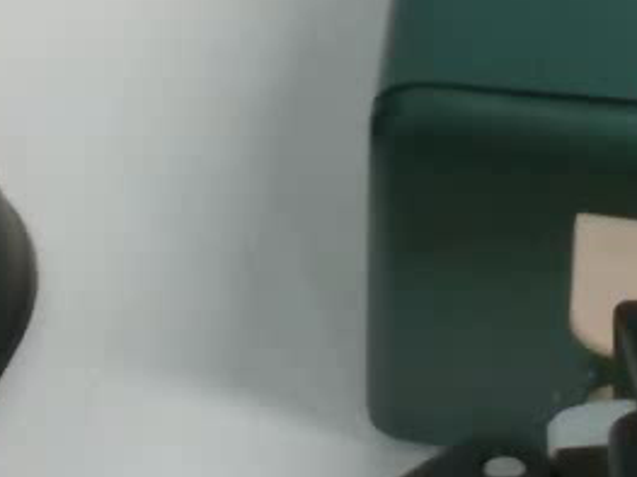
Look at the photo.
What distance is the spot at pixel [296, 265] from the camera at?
41.6 cm
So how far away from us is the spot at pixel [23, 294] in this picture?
39.9 cm
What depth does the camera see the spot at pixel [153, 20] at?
46.4 cm
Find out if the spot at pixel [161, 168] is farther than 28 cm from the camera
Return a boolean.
True
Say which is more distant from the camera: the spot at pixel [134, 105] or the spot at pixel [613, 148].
The spot at pixel [134, 105]
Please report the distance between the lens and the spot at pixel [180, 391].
39.8 cm
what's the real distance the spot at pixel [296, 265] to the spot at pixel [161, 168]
5.2 cm
